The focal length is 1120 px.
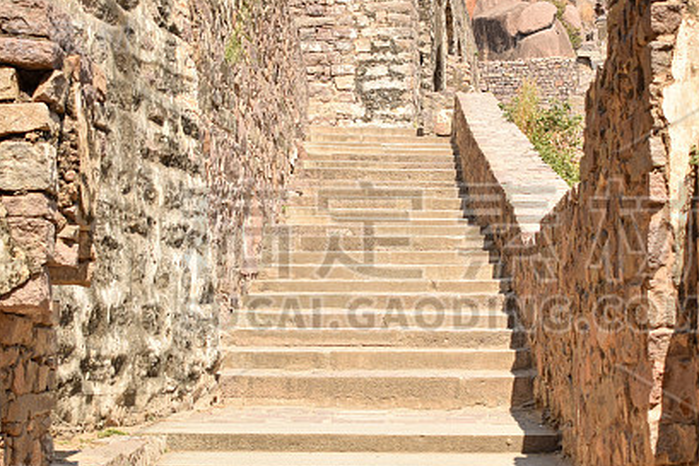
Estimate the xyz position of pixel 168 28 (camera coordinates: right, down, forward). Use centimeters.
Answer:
(-113, -128, 717)

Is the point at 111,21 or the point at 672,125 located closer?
the point at 672,125

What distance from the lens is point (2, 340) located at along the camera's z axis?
3.88 metres

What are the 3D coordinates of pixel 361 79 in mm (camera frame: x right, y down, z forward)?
(170, -2087, 15343)

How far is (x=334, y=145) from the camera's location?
1332 cm

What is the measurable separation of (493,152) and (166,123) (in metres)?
4.34

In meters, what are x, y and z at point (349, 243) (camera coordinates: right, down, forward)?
(0.00, 0.09, 9.93)

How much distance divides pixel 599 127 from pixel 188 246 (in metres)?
3.26

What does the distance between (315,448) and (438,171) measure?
20.3 feet

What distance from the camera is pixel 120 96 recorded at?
6498 mm

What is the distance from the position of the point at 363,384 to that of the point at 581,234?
8.42 ft

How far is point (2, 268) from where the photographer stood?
12.3 ft

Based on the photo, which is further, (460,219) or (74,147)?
(460,219)

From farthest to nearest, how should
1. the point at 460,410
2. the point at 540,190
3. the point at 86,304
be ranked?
the point at 540,190, the point at 460,410, the point at 86,304

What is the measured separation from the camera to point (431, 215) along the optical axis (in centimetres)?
1073

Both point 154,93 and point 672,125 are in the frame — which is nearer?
point 672,125

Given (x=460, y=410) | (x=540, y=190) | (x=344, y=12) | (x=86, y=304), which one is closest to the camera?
(x=86, y=304)

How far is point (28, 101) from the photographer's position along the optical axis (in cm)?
379

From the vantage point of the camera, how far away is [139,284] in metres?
6.63

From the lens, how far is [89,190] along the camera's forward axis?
4.19 meters

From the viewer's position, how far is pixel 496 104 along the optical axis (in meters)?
14.2

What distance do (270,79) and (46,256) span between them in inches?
282

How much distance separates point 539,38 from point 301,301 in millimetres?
21523
